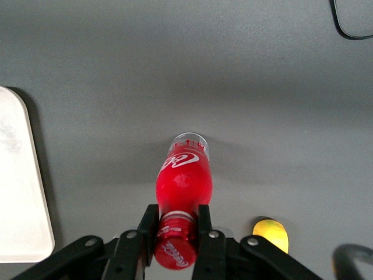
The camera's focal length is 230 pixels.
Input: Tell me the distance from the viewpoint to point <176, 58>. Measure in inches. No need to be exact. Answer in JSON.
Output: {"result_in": 11}
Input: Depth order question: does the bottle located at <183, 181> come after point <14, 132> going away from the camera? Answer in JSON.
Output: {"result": false}
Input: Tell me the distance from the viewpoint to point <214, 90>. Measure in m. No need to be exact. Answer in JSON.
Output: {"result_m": 0.28}
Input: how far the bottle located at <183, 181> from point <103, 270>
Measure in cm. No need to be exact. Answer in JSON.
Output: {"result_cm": 10}
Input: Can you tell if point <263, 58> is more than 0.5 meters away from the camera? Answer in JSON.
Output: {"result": false}
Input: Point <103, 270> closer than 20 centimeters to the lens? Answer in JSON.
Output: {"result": true}
